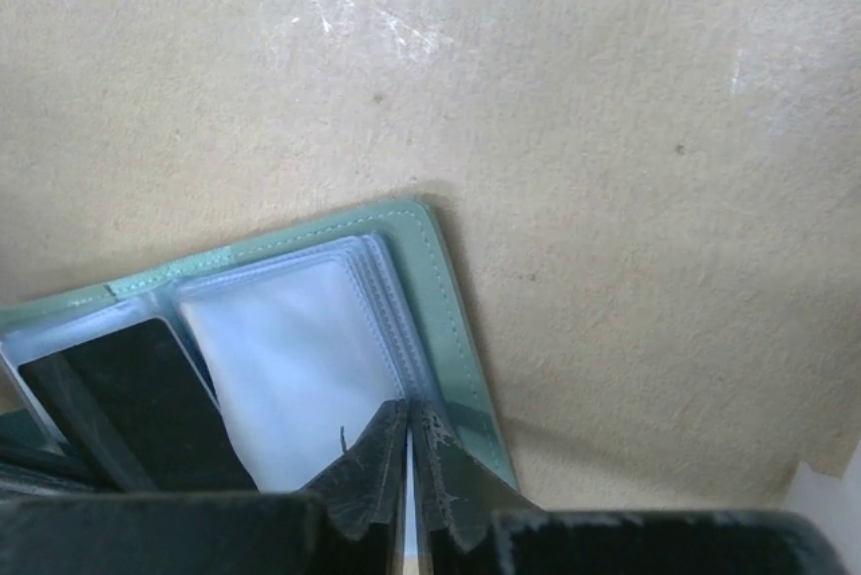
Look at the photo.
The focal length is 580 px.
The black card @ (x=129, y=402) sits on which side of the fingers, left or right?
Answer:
left
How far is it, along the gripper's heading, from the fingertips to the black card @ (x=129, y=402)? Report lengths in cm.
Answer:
2.2
